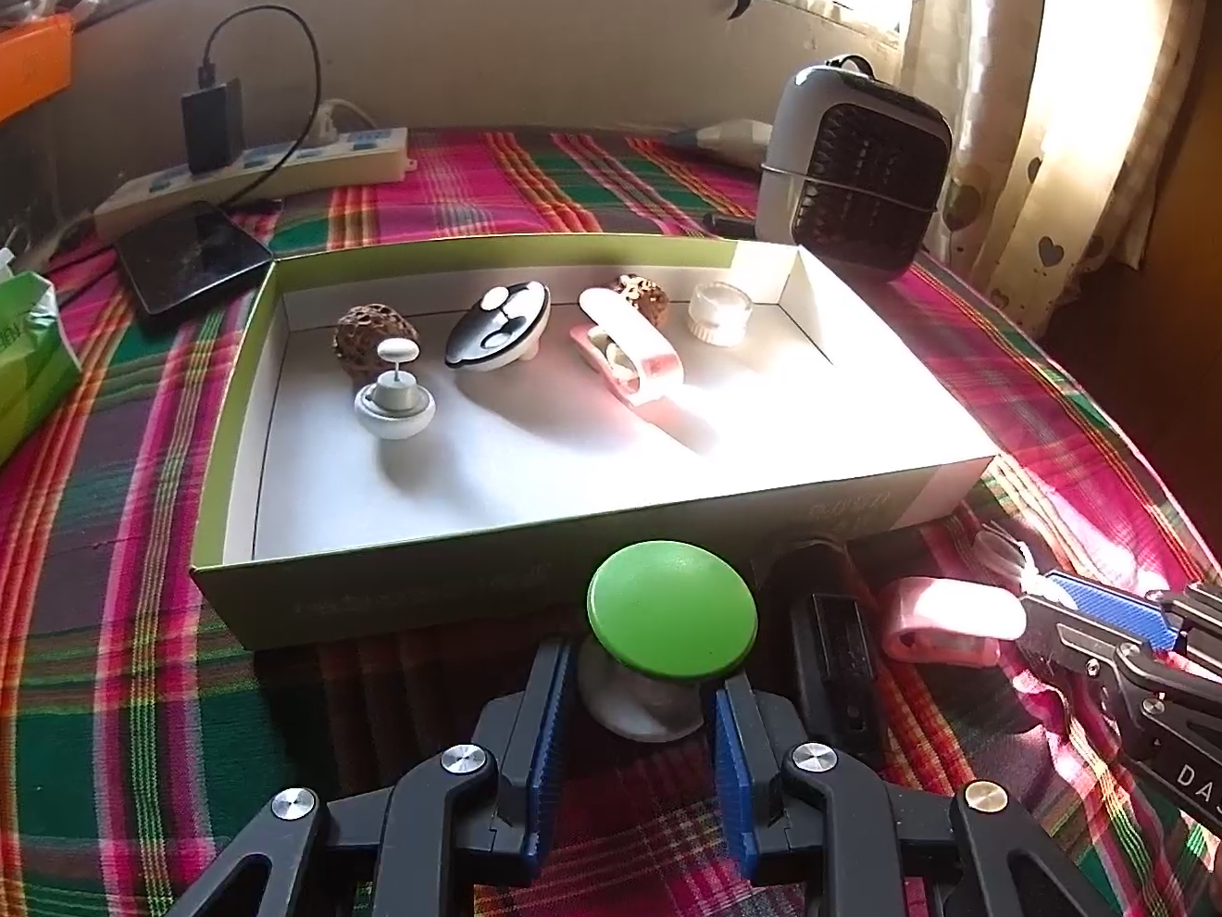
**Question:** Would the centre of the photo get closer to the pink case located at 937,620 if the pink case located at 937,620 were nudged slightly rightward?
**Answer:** no

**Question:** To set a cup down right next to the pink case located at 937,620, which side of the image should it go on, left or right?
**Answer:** right

